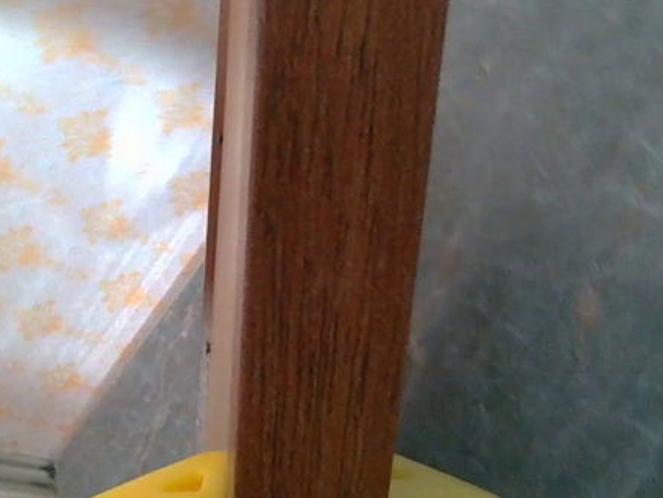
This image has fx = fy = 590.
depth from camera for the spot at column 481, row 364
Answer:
The camera is 361 mm from the spot at column 481, row 364.
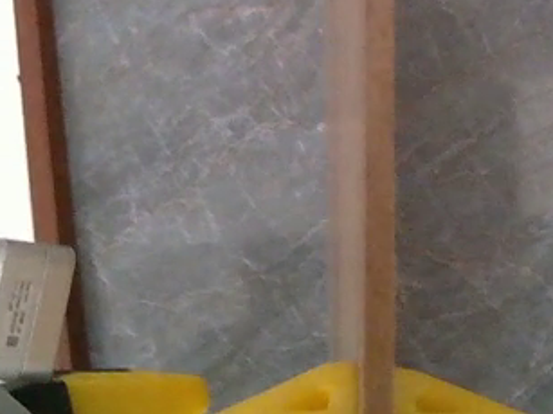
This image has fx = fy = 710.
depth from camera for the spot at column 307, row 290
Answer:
The camera is 361 mm from the spot at column 307, row 290.
